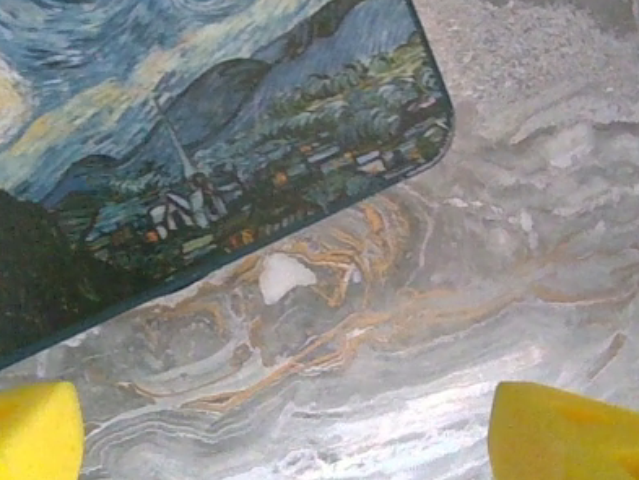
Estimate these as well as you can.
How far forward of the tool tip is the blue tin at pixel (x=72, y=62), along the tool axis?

That'd be 82 millimetres.

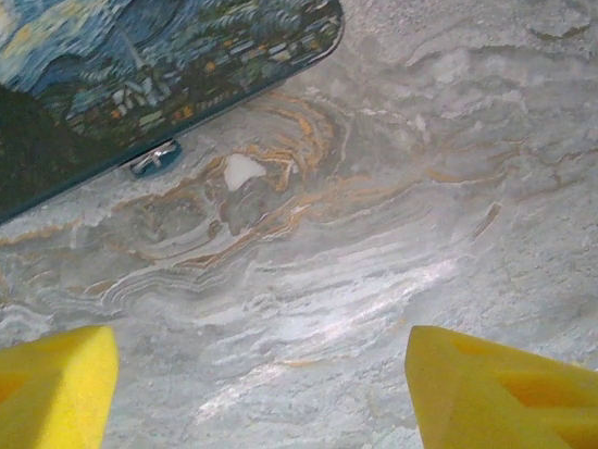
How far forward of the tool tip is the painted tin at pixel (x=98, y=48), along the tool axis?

That'd be 77 millimetres.

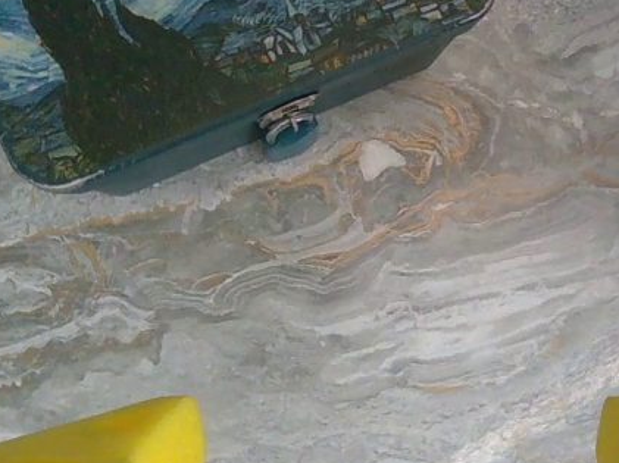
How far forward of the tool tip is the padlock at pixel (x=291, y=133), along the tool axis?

That'd be 159 millimetres.

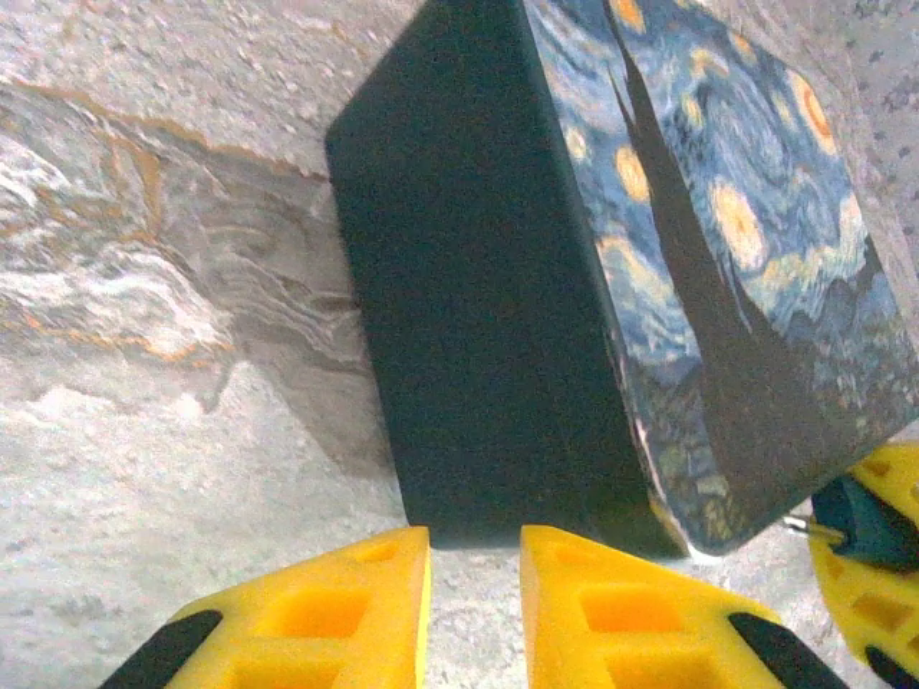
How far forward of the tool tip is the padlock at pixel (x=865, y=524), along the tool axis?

That'd be 45 millimetres.

